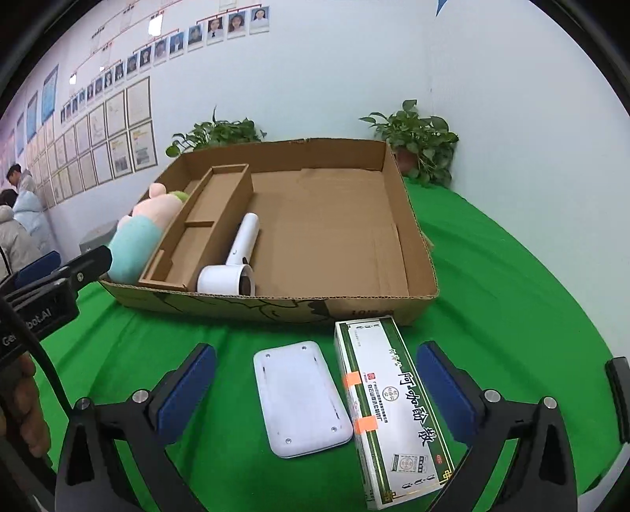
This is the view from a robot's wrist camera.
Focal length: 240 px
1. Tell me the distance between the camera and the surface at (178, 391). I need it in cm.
6.7 cm
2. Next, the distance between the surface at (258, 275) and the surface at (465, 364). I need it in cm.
28.0 cm
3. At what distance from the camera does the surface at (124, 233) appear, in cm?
24.7 cm
